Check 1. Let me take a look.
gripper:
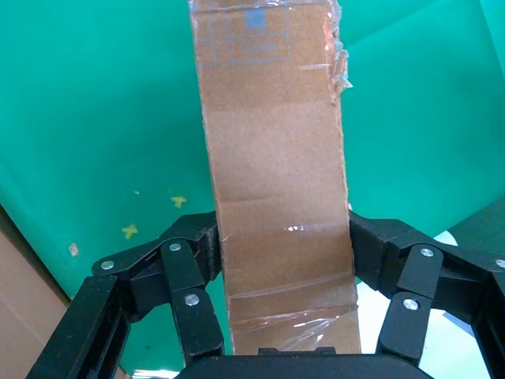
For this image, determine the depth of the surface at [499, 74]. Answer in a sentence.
The surface at [499, 74] appears at a camera distance of 413 mm.
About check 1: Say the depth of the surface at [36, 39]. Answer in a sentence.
Relative to the camera, the surface at [36, 39] sits at a depth of 300 mm.
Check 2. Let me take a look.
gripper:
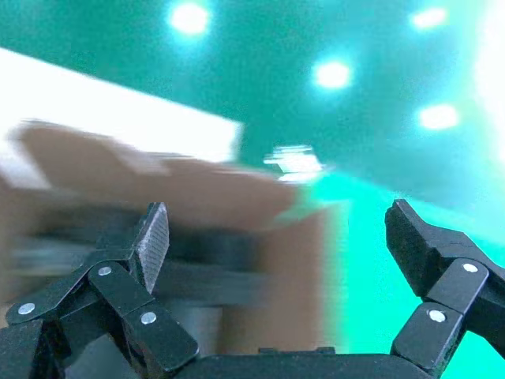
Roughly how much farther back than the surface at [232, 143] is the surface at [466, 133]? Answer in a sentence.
Compared with the surface at [232, 143], the surface at [466, 133] is farther from the lens by 128 mm.
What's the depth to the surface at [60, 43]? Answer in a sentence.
In this image, the depth of the surface at [60, 43] is roughly 440 mm.
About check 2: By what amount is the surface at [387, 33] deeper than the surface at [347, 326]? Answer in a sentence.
The depth gap between the surface at [347, 326] and the farther surface at [387, 33] is 139 mm.
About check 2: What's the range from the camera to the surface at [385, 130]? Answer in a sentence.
From the lens, the surface at [385, 130] is about 563 mm away.
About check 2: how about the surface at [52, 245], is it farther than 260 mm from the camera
yes
